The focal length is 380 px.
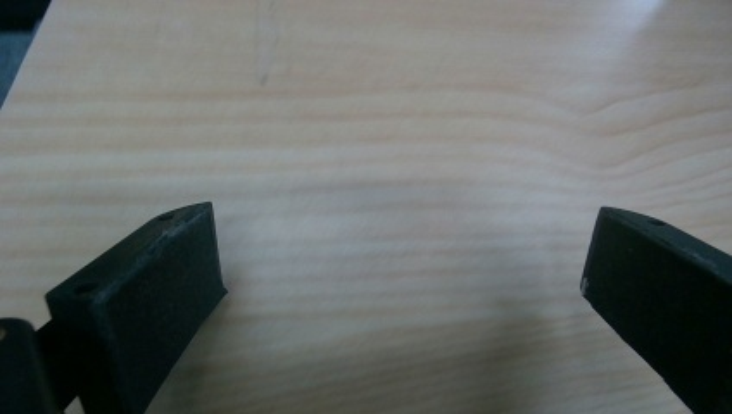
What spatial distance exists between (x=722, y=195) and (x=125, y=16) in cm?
23.2

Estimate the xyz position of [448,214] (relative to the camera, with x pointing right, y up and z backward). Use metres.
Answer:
(0.026, -0.002, -0.119)

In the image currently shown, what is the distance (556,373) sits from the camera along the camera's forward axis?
0.10 m

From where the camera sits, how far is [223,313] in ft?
0.33

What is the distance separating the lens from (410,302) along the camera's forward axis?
105 millimetres

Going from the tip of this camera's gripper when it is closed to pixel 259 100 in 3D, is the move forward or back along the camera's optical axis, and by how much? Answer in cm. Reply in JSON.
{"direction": "forward", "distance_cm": 1.9}

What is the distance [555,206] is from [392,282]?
0.06m

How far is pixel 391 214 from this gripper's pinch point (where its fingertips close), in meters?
0.006

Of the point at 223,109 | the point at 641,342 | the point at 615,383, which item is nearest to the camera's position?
the point at 641,342

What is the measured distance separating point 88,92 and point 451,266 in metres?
0.13

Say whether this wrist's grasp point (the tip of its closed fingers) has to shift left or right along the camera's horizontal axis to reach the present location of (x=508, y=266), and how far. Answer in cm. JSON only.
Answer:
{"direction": "right", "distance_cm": 3.3}

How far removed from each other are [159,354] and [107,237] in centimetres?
5.7

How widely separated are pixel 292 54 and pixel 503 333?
0.12 metres

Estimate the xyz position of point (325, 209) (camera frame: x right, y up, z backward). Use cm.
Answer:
(-1.3, -0.1, -11.6)

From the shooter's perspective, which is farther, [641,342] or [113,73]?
[113,73]

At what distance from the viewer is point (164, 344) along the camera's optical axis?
0.219ft

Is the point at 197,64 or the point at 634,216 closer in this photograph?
the point at 634,216

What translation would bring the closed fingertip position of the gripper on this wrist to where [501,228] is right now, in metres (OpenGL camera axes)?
(0.033, 0.001, -0.005)

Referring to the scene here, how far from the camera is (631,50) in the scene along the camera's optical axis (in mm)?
163

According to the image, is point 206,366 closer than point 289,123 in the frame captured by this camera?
Yes

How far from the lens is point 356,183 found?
0.12 m

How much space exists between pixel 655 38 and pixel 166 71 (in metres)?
0.21

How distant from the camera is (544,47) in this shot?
6.26 inches

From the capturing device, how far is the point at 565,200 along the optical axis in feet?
0.41

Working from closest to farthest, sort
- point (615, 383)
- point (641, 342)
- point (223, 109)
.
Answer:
1. point (641, 342)
2. point (615, 383)
3. point (223, 109)

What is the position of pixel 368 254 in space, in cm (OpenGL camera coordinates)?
(0.1, -1.4, -11.0)

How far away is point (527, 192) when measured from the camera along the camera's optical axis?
0.13m
